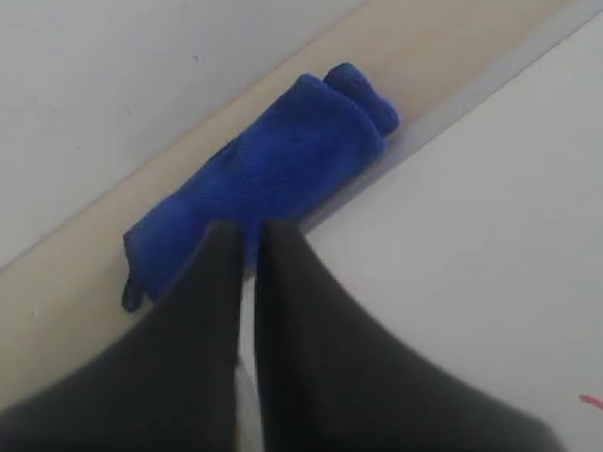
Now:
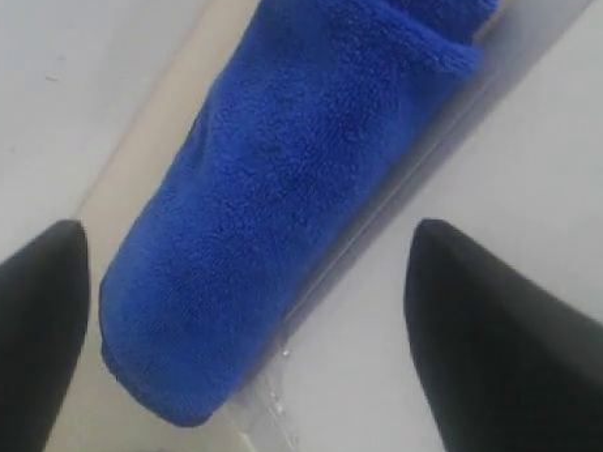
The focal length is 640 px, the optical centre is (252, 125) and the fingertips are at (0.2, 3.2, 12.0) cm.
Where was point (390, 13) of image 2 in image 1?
[359, 109]
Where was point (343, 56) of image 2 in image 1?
[333, 123]
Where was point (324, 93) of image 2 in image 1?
[319, 137]
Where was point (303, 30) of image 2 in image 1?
[312, 110]
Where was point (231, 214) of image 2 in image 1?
[251, 187]
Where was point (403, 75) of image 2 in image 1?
[358, 138]
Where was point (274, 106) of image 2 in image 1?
[287, 141]
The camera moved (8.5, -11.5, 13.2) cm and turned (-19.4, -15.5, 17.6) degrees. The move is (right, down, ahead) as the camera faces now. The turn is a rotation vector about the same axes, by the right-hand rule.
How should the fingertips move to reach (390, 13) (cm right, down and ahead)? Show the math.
Same point in image 1: (359, 109)
Lens distortion: small
Corrected for the turn = (359, 109) rotated by (19.4, 15.5, -17.6) degrees = (517, -197)
Disparity in y = -197 - 13 = -210 px
Pixels from centre = -197 - 125 = -322 px
Depth = (focal length · move down - pixels from centre · move ahead) / disparity = (640 · (-11.5) - (-322) · 13.2) / (-210) = (-7360 - (-4250.4)) / (-210) = -3109.6 / (-210) = 14.8 cm
Right of the camera = (x - centre x) · depth / focal length = (390 - 252) · 14.8 / 640 = 3.2 cm
Down from the camera = (y - centre y) · depth / focal length = (13 - 125) · 14.8 / 640 = -2.6 cm
Offset = (right, down, depth) - fingertips = (3.2, -2.6, 14.8) - (0.2, 3.2, 12.0) = (3.0, -5.8, 2.8) cm
Is that point where the fingertips would close? no
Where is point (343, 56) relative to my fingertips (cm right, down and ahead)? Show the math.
Same point in image 1: (333, 123)
Lens distortion: small
Corrected for the turn = (333, 123) rotated by (19.4, 15.5, -17.6) degrees = (490, -168)
Disparity in y = -168 - 56 = -224 px
Pixels from centre = -168 - 125 = -293 px
Depth = (focal length · move down - pixels from centre · move ahead) / disparity = (640 · (-11.5) - (-293) · 13.2) / (-224) = (-7360 - (-3867.6)) / (-224) = -3492.4 / (-224) = 15.6 cm
Right of the camera = (x - centre x) · depth / focal length = (343 - 252) · 15.6 / 640 = 2.2 cm
Down from the camera = (y - centre y) · depth / focal length = (56 - 125) · 15.6 / 640 = -1.7 cm
Offset = (right, down, depth) - fingertips = (2.2, -1.7, 15.6) - (0.2, 3.2, 12.0) = (2.0, -4.9, 3.6) cm
Is that point where the fingertips would close? no
